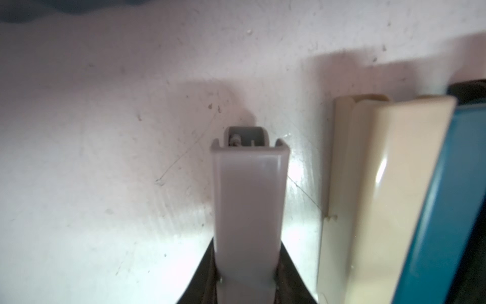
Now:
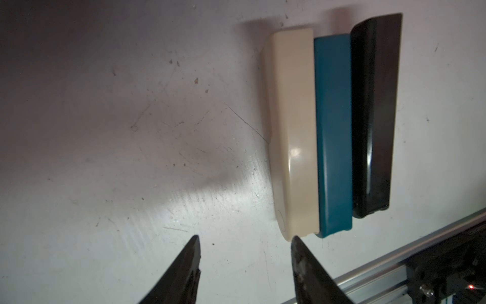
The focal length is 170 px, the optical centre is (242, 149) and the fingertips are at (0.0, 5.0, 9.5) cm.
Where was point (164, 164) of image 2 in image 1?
[191, 223]
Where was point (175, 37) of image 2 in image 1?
[219, 75]
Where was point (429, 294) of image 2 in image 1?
out of view
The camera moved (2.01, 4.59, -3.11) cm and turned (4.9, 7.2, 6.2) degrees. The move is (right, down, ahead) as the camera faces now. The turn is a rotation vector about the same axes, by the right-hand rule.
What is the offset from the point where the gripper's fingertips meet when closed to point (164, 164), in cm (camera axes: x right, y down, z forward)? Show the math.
Same point in image 1: (191, 223)
Lens distortion: small
Corrected for the turn = (191, 223) rotated by (-4.9, -7.2, -6.2) degrees = (174, 252)
Parallax in y = 252 − 164 = 88 px
Pixels from centre = 252 − 149 = 103 px
Depth = (focal length × move down − pixels from centre × move ahead) / parallax = (170 × 4.59 − 103 × (-3.11)) / 88 = (780.3 − (-320.33)) / 88 = 1100.63 / 88 = 12.5 cm
Right of the camera = (x − centre x) × depth / focal length = (164 − 242) × 12.5 / 170 = -5.7 cm
Down from the camera = (y − centre y) × depth / focal length = (164 − 149) × 12.5 / 170 = 1.1 cm
From the fingertips = (right, down, depth) − fingertips = (-5.7, 1.1, 12.5) − (0.0, 5.0, 9.5) = (-5.7, -3.9, 3.0) cm
Would closing now pinch that exact spot? no
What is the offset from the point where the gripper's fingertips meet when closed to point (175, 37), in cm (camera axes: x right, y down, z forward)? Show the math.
Same point in image 1: (219, 75)
Lens distortion: small
Corrected for the turn = (219, 75) rotated by (-4.9, -7.2, -6.2) degrees = (191, 94)
Parallax in y = 94 − 37 = 57 px
Pixels from centre = 94 − 149 = -55 px
Depth = (focal length × move down − pixels from centre × move ahead) / parallax = (170 × 4.59 − (-55) × (-3.11)) / 57 = (780.3 − 171.05) / 57 = 609.25 / 57 = 10.7 cm
Right of the camera ≈ -4.2 cm
Down from the camera ≈ -6.6 cm
From the fingertips = (right, down, depth) − fingertips = (-4.2, -6.6, 10.7) − (0.0, 5.0, 9.5) = (-4.2, -11.6, 1.2) cm
Would closing now pinch that exact spot? no
